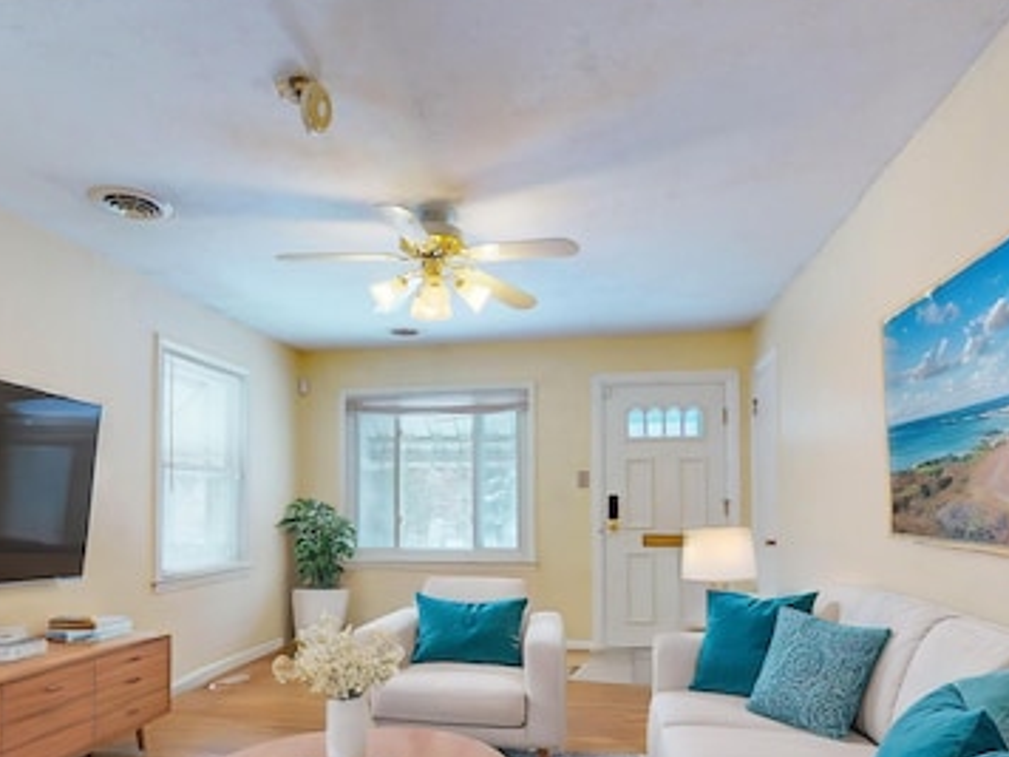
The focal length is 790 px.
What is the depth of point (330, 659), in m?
2.135
